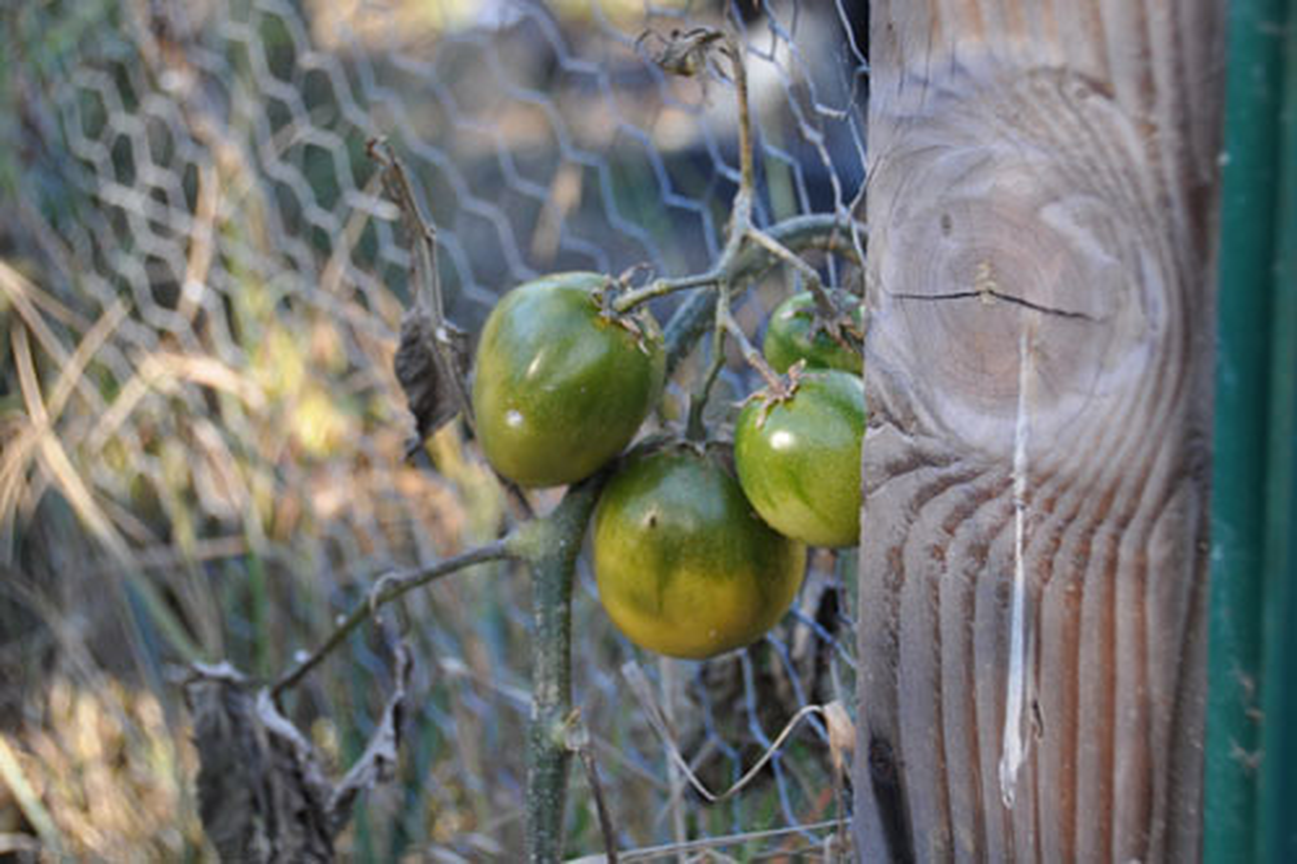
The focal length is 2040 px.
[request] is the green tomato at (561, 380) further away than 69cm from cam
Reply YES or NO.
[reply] NO
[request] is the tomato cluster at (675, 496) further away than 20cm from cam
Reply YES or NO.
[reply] YES
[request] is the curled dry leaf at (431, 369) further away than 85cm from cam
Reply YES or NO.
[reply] NO
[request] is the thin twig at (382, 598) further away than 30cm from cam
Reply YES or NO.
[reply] YES
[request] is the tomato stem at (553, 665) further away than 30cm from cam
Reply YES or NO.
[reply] YES
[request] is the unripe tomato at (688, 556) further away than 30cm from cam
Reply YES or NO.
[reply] YES
